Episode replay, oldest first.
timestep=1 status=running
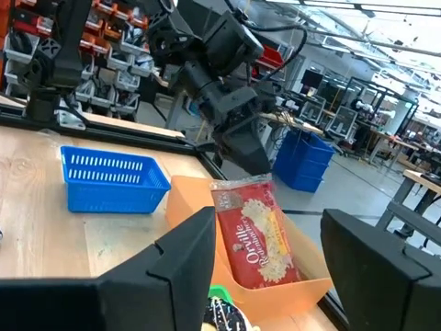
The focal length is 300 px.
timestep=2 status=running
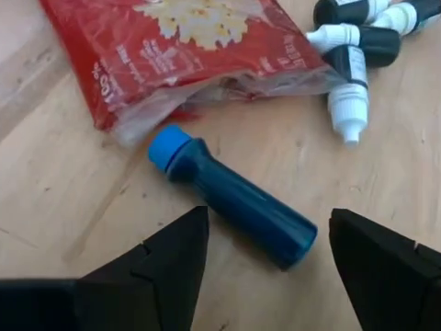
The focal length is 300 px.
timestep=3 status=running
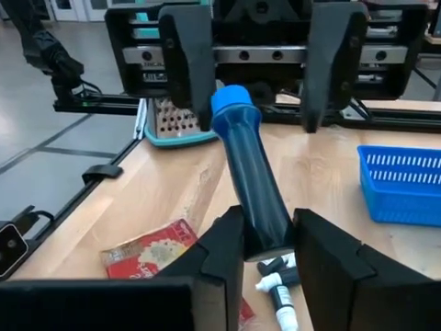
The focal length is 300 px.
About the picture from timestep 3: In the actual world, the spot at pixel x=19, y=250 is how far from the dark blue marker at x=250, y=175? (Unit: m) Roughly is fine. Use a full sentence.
The real-world distance between the spot at pixel x=19, y=250 and the dark blue marker at x=250, y=175 is approximately 0.4 metres.
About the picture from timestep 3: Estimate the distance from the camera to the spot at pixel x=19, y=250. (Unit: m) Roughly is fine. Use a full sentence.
The distance between the lens and the spot at pixel x=19, y=250 is 0.3 metres.
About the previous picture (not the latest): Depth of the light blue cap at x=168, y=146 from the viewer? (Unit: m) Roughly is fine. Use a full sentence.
Relative to the camera, the light blue cap at x=168, y=146 sits at a depth of 0.1 metres.
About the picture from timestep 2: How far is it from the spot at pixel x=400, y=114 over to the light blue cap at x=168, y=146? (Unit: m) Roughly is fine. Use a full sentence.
The light blue cap at x=168, y=146 lies at a distance from the spot at pixel x=400, y=114 of about 0.1 metres.
